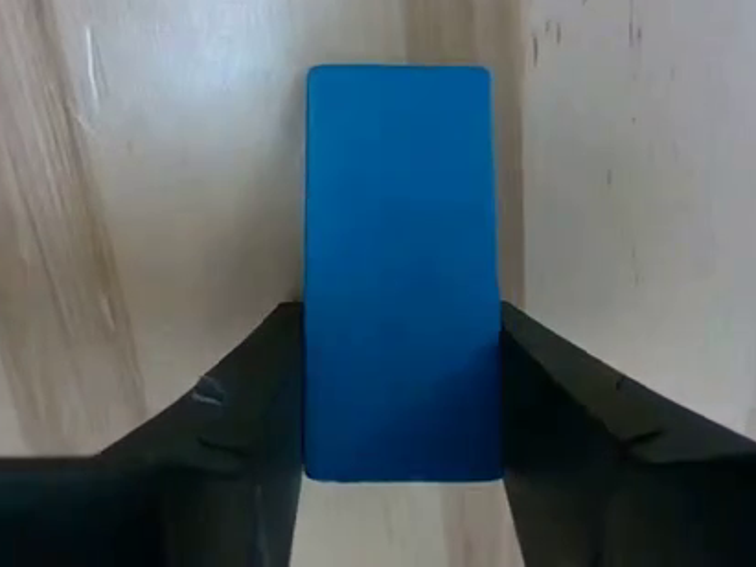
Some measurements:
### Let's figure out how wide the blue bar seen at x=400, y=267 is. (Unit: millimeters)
around 29 millimeters

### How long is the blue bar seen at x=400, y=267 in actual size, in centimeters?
around 6.2 centimeters

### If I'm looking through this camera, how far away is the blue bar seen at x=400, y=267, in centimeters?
around 9.1 centimeters

